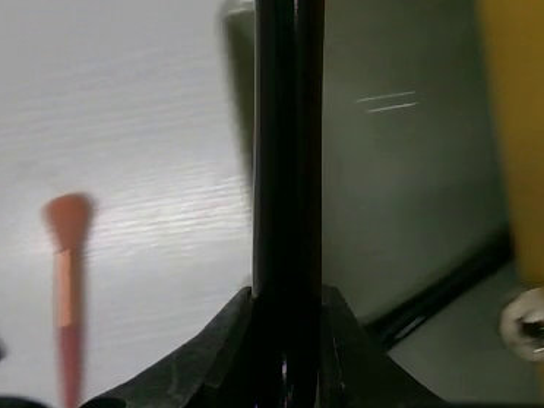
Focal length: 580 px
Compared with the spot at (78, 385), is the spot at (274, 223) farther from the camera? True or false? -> False.
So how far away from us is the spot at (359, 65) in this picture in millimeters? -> 277
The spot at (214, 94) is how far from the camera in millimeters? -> 288
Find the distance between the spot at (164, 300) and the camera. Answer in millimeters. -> 299
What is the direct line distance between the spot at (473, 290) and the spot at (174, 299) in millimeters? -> 151
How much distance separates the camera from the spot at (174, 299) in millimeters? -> 299
